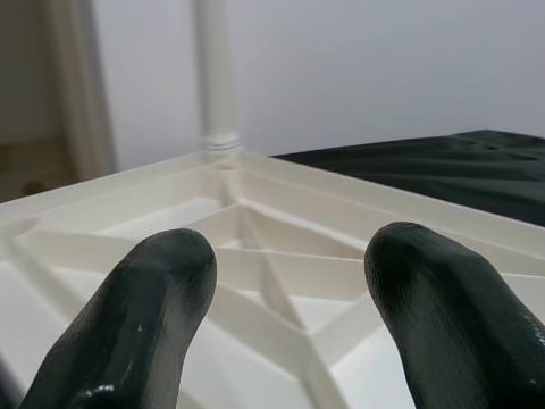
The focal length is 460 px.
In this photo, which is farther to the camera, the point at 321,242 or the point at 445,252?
the point at 321,242

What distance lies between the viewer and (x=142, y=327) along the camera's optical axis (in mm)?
61

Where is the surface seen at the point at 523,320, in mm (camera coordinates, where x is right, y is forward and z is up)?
(34, 64, -16)

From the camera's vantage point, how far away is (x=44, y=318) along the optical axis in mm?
249

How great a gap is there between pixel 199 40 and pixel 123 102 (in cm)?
10.2

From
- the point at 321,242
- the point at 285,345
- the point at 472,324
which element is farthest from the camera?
the point at 321,242

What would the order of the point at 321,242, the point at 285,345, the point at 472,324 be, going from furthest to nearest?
1. the point at 321,242
2. the point at 285,345
3. the point at 472,324

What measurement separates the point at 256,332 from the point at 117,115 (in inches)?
12.95

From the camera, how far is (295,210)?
40.8 centimetres

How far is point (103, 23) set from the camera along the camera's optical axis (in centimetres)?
45.5

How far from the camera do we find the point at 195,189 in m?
0.448

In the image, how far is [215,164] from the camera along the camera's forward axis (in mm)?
482

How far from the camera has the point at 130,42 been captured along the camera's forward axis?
467 mm

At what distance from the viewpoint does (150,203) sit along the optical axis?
421 mm

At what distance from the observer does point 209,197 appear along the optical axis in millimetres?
450

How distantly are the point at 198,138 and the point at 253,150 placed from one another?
73mm

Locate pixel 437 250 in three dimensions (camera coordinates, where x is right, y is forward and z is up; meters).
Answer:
(0.028, 0.080, -0.008)

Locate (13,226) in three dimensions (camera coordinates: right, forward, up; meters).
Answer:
(-0.190, 0.328, -0.016)

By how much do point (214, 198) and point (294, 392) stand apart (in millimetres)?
270

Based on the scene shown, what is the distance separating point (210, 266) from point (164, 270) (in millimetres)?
20

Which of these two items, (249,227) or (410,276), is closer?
(410,276)
